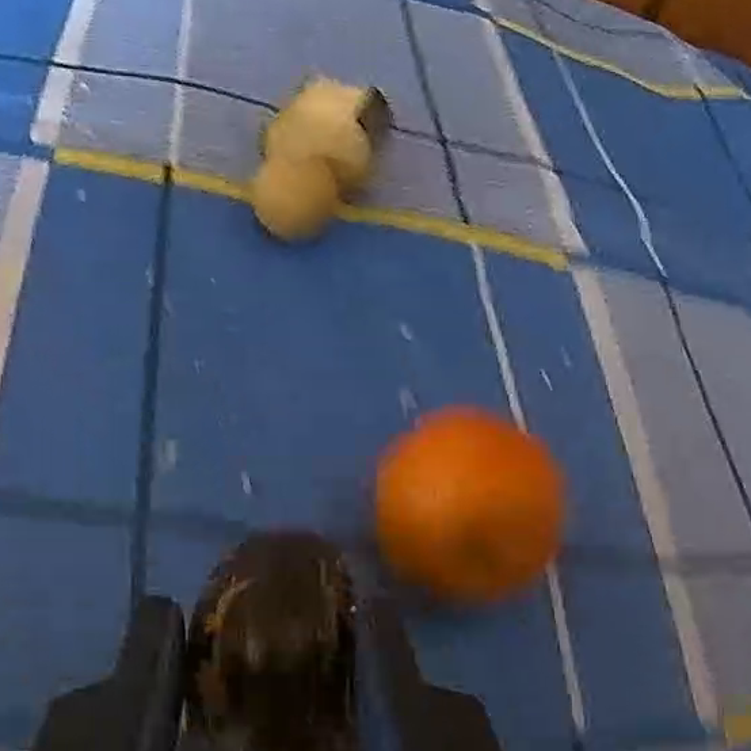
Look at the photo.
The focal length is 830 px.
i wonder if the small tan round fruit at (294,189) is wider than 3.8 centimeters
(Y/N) N
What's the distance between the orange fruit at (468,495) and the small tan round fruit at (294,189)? 10 centimeters
